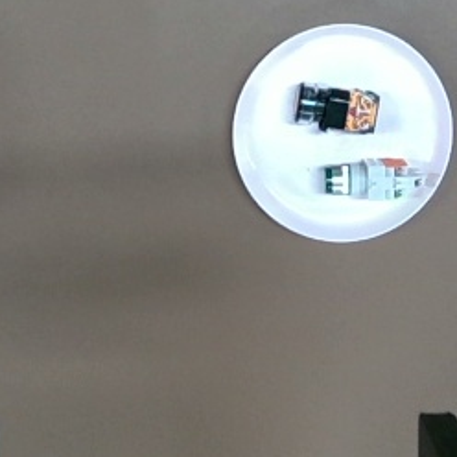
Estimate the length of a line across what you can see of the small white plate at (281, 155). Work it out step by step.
Real size ~ 18.7 cm
Opposite edges: (233, 132), (452, 132)
Apparent size = 452 - 233 = 219 px
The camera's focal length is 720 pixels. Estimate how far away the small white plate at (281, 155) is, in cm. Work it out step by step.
Distance from the camera = focal length * real size / apparent size = 720 * 18.7 / 219 = 61.5 cm
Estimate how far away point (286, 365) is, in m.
0.657
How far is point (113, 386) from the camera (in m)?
0.663
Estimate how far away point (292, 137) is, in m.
0.616
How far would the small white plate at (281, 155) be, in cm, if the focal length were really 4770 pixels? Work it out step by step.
Distance from the camera = focal length * real size / apparent size = 4770 * 18.7 / 219 = 407.3 cm
